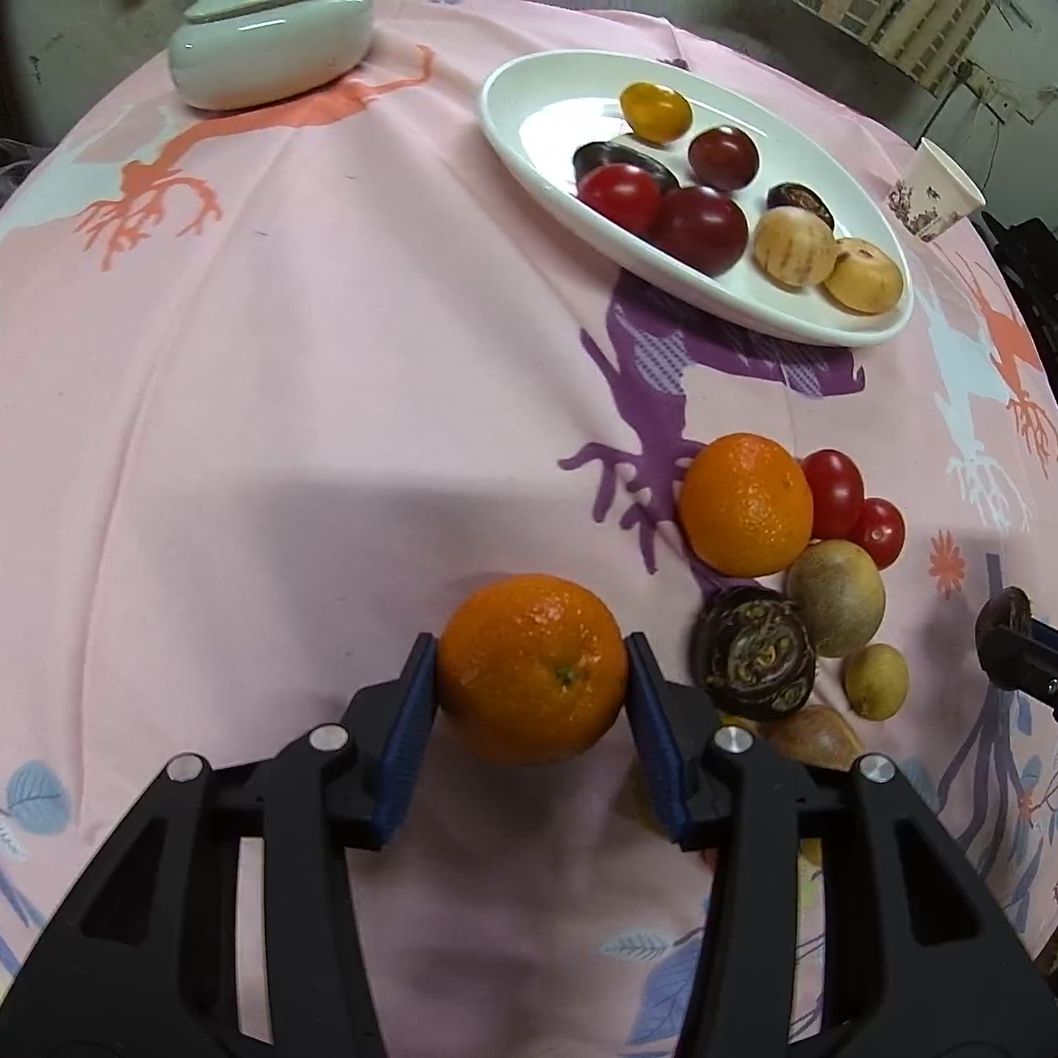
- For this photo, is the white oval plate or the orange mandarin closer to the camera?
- The orange mandarin.
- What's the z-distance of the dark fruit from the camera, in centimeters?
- 13.3 cm.
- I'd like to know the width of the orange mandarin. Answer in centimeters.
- 4.2 cm.
